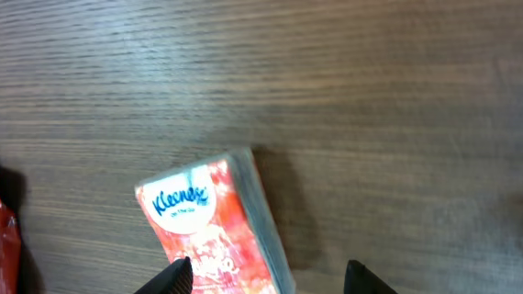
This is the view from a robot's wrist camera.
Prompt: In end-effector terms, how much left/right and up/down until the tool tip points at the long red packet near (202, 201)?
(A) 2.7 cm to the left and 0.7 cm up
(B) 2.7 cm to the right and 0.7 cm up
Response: A

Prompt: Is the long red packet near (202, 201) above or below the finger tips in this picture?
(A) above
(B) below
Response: A

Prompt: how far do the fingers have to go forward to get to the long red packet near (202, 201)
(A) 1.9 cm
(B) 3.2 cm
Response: B

